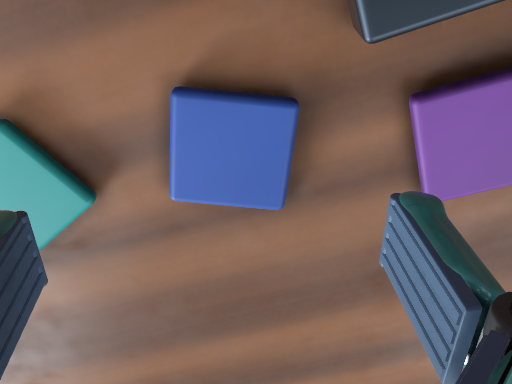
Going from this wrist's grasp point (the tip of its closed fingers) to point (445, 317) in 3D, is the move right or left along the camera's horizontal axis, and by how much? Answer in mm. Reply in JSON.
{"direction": "right", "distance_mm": 52}

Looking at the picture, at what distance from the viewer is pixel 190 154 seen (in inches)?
7.32

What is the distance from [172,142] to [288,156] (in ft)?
0.148

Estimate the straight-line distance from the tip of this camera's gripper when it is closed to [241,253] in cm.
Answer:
8.5

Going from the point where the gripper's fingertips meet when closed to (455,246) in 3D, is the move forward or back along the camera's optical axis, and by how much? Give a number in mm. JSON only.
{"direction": "back", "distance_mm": 25}

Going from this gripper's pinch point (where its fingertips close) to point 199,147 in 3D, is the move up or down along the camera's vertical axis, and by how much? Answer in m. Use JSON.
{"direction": "up", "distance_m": 0.029}

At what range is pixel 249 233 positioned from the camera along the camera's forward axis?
0.214 meters

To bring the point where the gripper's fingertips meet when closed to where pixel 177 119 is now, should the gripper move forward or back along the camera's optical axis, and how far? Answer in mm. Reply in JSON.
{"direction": "forward", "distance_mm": 43}

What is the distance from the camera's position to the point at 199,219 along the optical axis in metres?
0.210

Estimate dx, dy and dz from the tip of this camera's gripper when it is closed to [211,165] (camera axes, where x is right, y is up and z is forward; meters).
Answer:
(-0.006, 0.023, 0.053)

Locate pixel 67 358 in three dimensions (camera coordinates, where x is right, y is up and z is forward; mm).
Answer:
(-100, -88, 255)

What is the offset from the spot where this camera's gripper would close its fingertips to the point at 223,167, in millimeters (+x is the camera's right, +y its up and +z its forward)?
(-1, 22, 53)

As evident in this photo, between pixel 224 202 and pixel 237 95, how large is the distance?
0.045 meters

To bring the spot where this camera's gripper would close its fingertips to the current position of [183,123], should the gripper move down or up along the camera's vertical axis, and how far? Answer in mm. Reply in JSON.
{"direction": "up", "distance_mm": 38}

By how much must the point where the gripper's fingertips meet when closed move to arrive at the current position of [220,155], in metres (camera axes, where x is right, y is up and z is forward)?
(-0.002, 0.026, 0.051)

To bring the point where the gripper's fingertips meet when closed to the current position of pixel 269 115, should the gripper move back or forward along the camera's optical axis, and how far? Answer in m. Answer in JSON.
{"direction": "forward", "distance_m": 0.042}

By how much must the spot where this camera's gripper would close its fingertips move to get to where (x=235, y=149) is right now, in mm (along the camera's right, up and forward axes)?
(4, 29, 49)

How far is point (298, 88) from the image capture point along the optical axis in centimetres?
18.1

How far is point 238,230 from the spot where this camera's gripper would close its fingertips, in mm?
78

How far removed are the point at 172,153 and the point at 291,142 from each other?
0.152 feet
